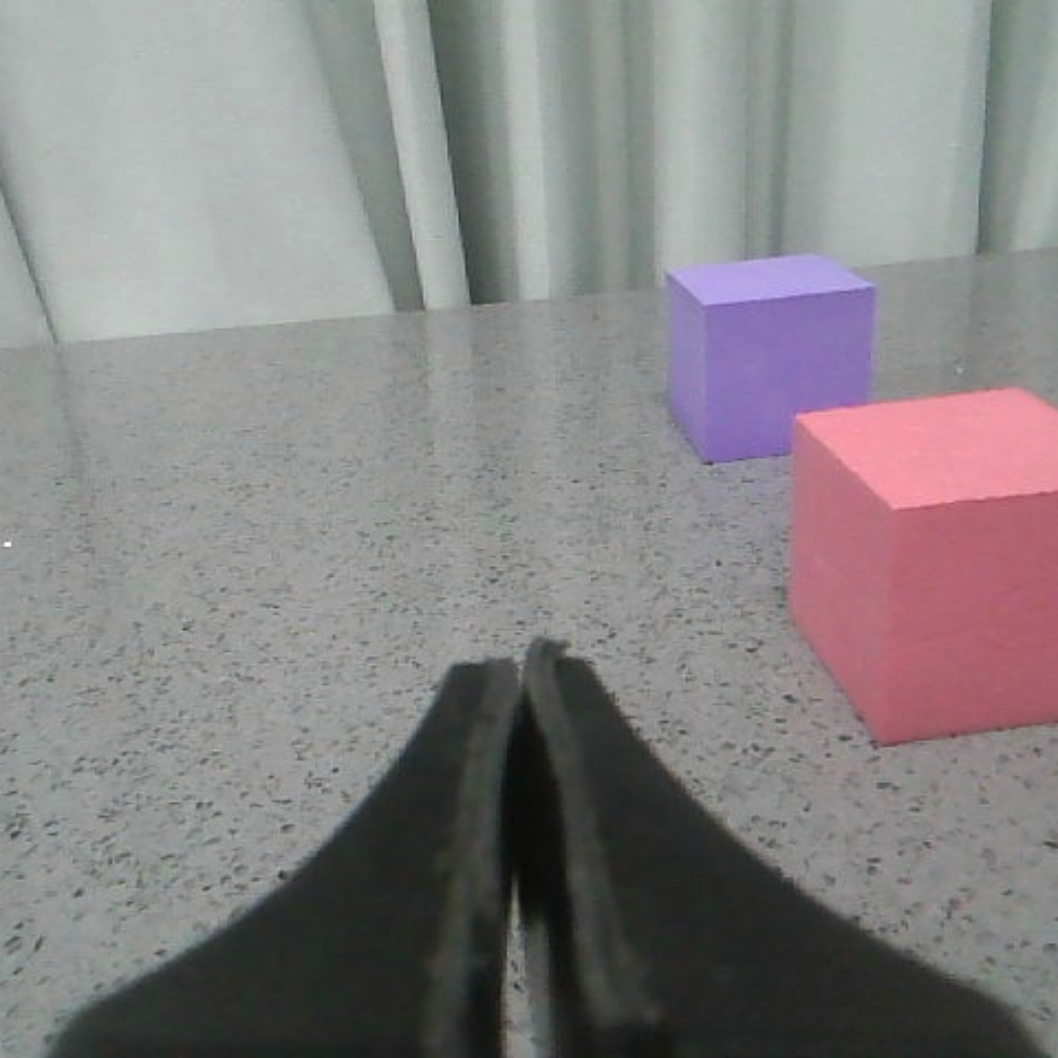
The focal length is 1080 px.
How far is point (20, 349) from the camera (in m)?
0.624
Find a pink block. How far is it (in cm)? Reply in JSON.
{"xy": [981, 538], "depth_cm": 22.5}
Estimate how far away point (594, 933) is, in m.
0.068
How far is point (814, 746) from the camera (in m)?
0.244
